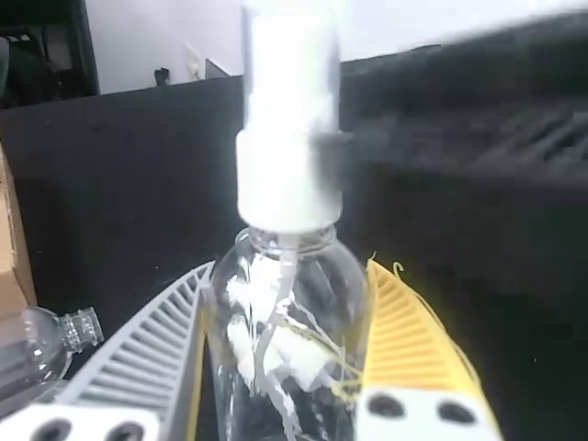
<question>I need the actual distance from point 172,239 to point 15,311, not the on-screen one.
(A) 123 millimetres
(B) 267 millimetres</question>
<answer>A</answer>
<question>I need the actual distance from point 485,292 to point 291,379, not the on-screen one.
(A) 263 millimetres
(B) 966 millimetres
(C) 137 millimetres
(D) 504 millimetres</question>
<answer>A</answer>
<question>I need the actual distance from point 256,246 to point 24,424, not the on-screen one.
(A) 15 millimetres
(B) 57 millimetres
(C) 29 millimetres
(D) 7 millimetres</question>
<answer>B</answer>
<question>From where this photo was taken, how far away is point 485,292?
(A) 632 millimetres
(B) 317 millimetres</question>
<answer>B</answer>
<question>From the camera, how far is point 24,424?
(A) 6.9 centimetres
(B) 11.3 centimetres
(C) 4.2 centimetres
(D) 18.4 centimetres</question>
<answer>A</answer>
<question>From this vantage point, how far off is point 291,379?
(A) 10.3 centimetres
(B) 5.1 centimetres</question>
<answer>A</answer>
